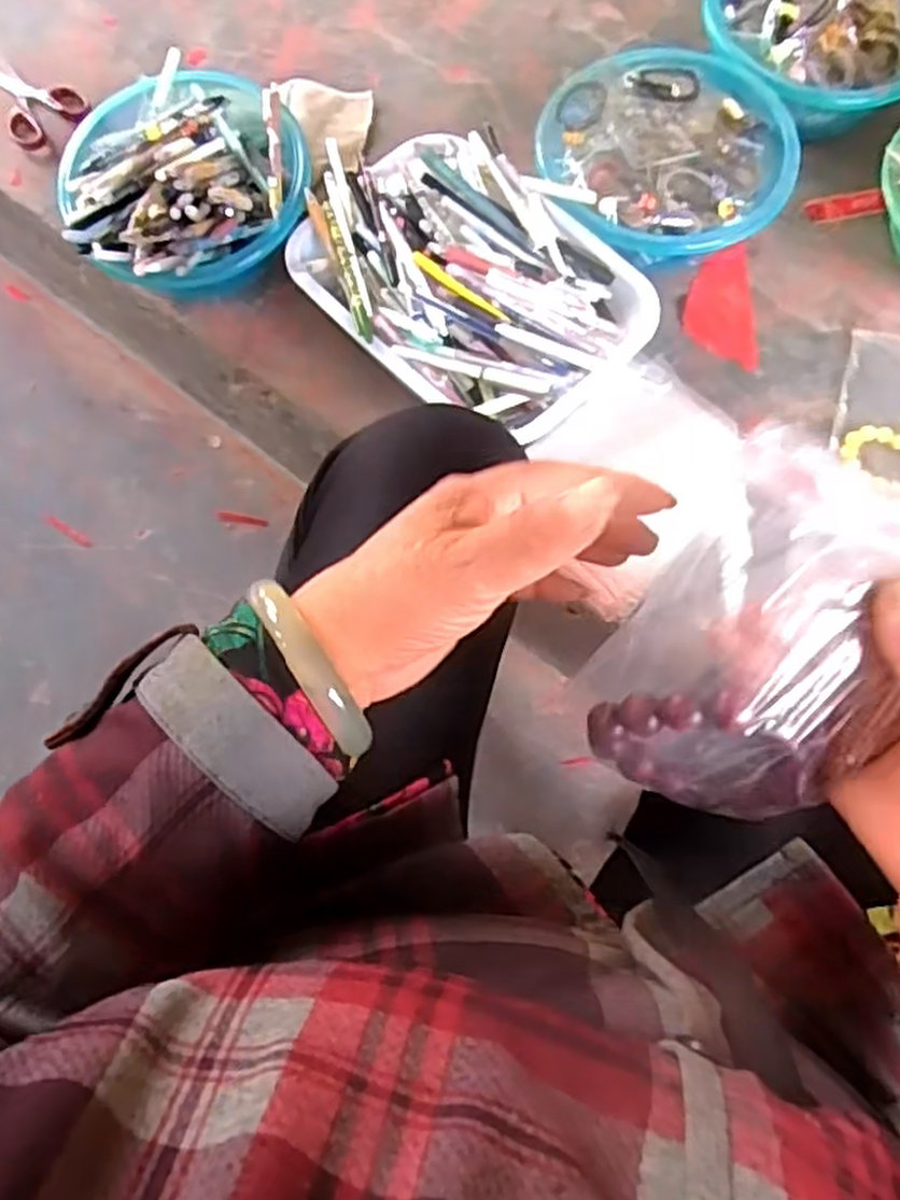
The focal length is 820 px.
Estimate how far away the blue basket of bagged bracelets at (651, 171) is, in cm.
75.5
